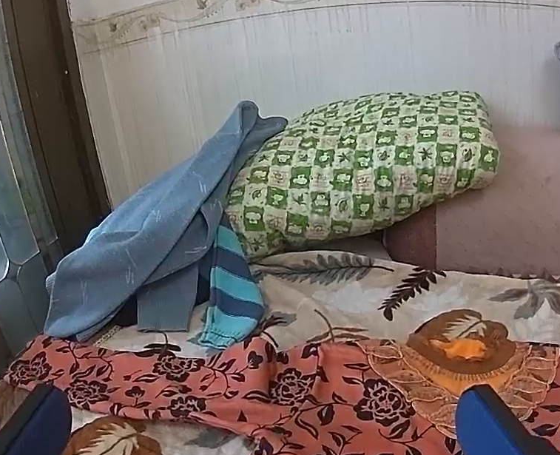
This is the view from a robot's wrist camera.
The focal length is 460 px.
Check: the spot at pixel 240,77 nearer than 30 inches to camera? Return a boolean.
False
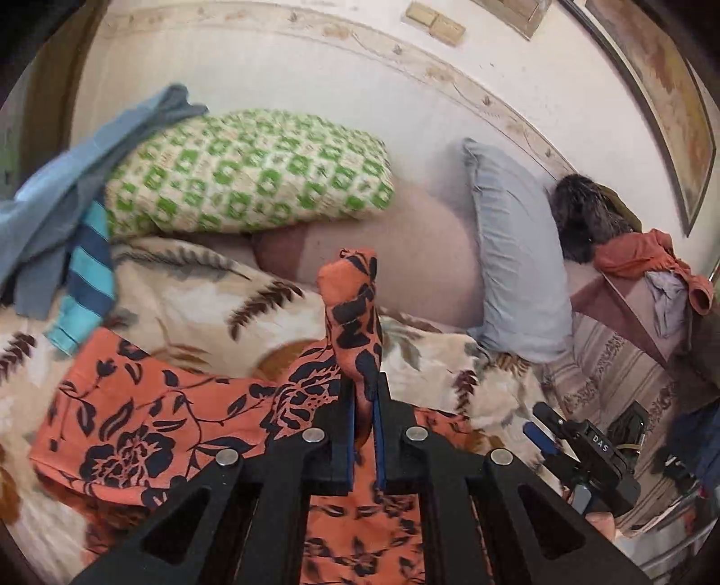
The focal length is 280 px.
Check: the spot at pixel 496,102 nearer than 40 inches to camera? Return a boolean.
True
